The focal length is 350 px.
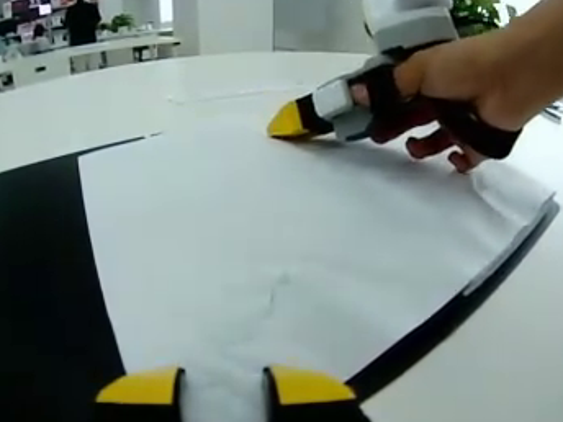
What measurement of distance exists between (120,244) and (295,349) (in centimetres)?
11.5

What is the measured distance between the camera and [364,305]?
0.15 m

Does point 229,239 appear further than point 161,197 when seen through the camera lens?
No

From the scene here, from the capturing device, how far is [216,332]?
0.14m

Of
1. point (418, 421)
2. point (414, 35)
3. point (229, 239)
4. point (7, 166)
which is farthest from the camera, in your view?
point (7, 166)

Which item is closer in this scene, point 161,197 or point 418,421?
point 418,421

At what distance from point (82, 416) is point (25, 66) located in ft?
7.64

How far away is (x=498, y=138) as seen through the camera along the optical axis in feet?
0.66

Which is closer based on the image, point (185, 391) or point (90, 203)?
point (185, 391)

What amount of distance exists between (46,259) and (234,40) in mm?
2904

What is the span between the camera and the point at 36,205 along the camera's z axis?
0.21m

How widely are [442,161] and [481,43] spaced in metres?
0.13

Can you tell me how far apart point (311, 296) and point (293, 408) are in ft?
0.23

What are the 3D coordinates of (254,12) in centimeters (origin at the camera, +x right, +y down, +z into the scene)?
(-17.5, -172.4, 263.1)

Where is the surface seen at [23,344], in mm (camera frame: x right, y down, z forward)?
(-112, 61, 113)

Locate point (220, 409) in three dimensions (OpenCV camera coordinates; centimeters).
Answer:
(-1.9, 7.0, 10.5)

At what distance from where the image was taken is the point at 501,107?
0.18 meters

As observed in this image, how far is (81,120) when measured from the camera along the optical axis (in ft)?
1.29

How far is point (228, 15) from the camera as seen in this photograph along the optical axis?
8.212ft

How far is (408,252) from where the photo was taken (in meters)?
0.18

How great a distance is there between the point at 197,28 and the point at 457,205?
276.0 centimetres

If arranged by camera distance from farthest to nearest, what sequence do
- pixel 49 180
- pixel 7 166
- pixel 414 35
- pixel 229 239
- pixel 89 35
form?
pixel 89 35, pixel 7 166, pixel 49 180, pixel 414 35, pixel 229 239

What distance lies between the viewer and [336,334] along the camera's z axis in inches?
5.37
